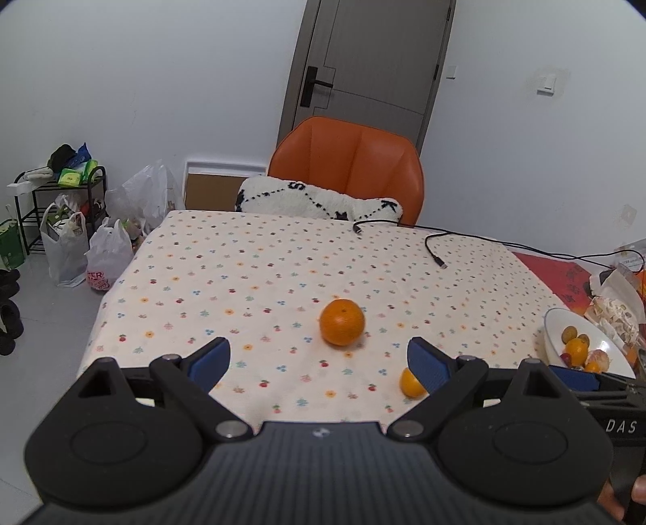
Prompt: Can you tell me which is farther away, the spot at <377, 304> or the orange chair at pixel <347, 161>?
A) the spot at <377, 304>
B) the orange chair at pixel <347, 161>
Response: B

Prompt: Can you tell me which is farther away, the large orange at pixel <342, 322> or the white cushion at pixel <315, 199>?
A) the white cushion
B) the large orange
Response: A

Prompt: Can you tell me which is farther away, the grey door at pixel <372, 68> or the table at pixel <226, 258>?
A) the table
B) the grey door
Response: B

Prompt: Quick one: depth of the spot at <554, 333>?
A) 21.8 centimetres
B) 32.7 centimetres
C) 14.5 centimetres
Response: B

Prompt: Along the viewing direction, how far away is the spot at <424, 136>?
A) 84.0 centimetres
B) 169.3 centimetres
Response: B

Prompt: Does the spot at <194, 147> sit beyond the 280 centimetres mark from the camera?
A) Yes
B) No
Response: B

